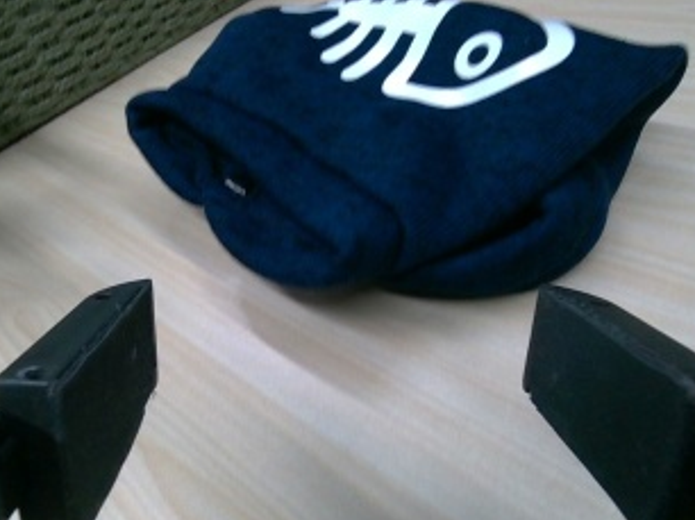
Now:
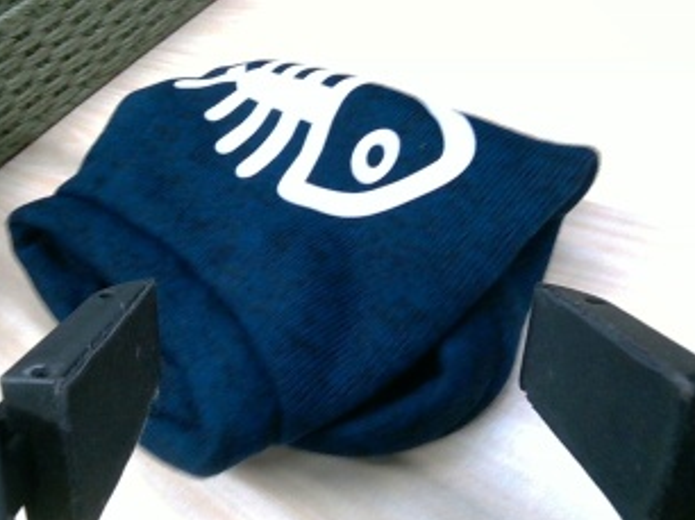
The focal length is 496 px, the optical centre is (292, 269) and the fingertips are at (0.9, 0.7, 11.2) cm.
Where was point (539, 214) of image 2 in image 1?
[639, 89]
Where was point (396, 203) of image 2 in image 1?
[499, 87]
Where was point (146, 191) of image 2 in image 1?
[258, 86]
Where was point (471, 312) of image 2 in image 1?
[572, 169]
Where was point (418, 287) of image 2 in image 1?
[525, 145]
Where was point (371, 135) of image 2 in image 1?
[473, 38]
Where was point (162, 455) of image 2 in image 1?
[281, 274]
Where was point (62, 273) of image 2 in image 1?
[173, 151]
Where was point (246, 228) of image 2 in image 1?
[356, 111]
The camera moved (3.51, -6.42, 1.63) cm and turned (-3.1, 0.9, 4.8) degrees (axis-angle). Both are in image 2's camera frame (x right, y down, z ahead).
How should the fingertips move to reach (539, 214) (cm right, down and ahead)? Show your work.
Match in image 1: (639, 89)
Lens distortion: small
With the camera's turn undone = (639, 89) rotated by (3.1, -0.9, -4.8) degrees = (618, 31)
Shift in y = 31 - 214 = -183 px
Pixels from centre = 31 - 269 = -238 px
Depth = (focal length * move down - pixels from centre * move ahead) / shift = (496 * (-6.42) - (-238) * 1.63) / (-183) = (-3184.32 - (-387.94)) / (-183) = -2796.38 / (-183) = 15.3 cm
Right of the camera = (x - centre x) * depth / focal length = (539 - 292) * 15.3 / 496 = 7.6 cm
Down from the camera = (y - centre y) * depth / focal length = (214 - 269) * 15.3 / 496 = -1.7 cm
Offset = (right, down, depth) - fingertips = (7.6, -1.7, 15.3) - (0.9, 0.7, 11.2) = (6.7, -2.4, 4.1) cm
If I closed now, would that point be between the fingertips? no
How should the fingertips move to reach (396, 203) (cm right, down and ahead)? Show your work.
Match in image 1: (499, 87)
Lens distortion: small
With the camera's turn undone = (499, 87) rotated by (3.1, -0.9, -4.8) degrees = (477, 40)
Shift in y = 40 - 203 = -163 px
Pixels from centre = 40 - 269 = -229 px
Depth = (focal length * move down - pixels from centre * move ahead) / shift = (496 * (-6.42) - (-229) * 1.63) / (-163) = (-3184.32 - (-373.27)) / (-163) = -2811.05 / (-163) = 17.2 cm
Right of the camera = (x - centre x) * depth / focal length = (396 - 292) * 17.2 / 496 = 3.6 cm
Down from the camera = (y - centre y) * depth / focal length = (203 - 269) * 17.2 / 496 = -2.3 cm
Offset = (right, down, depth) - fingertips = (3.6, -2.3, 17.2) - (0.9, 0.7, 11.2) = (2.7, -3.0, 6.0) cm
If I closed now, would that point be between the fingertips? no
